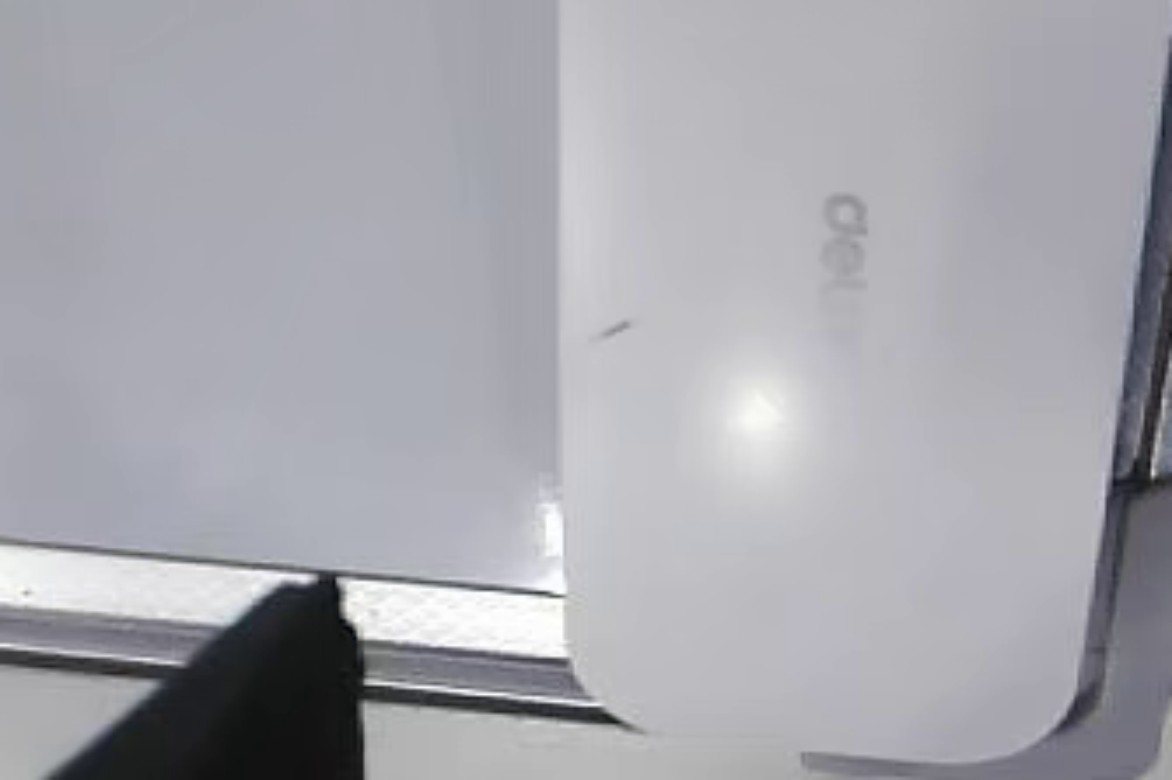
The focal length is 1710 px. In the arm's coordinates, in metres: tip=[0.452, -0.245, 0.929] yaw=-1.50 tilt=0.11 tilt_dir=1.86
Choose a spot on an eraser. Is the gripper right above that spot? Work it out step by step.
Eraser: at (865, 145)
Spot straight below the gripper: (834, 276)
Gap right in the picture ≈ 0.003 m
Gap up in the picture ≈ 0.015 m
Picture right, in the arm's axes = (cos(yaw), sin(yaw)) = (cos(-1.50), sin(-1.50)) = (0.071, -0.997)
Picture up, in the arm's axes = (-sin(yaw), cos(yaw)) = (0.997, 0.071)
Move = gap right × picture right + gap up × picture up = 0.003 × (0.071, -0.997) + 0.015 × (0.997, 0.071) = (0.015, -0.002) m
Target = tip + move = (0.452, -0.245) + (0.015, -0.002) = (0.467, -0.247) m
Distance to move = √(0.015² + (-0.002)²) = 0.015 m
Lined up (within 0.02 m)? 0.015 < 0.02, so yes
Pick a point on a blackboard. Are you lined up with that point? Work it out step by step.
Blackboard: at (120, 40)
Spot straight below the gripper: (834, 276)
Gap right in the picture ≈ -0.092 m
Gap up in the picture ≈ 0.013 m
Picture right, in the arm's axes = (cos(yaw), sin(yaw)) = (cos(-1.50), sin(-1.50)) = (0.071, -0.997)
Picture up, in the arm's axes = (-sin(yaw), cos(yaw)) = (0.997, 0.071)
Move = gap right × picture right + gap up × picture up = -0.092 × (0.071, -0.997) + 0.013 × (0.997, 0.071) = (0.006, 0.093) m
Target = tip + move = (0.452, -0.245) + (0.006, 0.093) = (0.458, -0.152) m
Distance to move = √(0.006² + 0.093²) = 0.093 m
Lined up (within 0.02 m)? 0.093 ≥ 0.02, so no
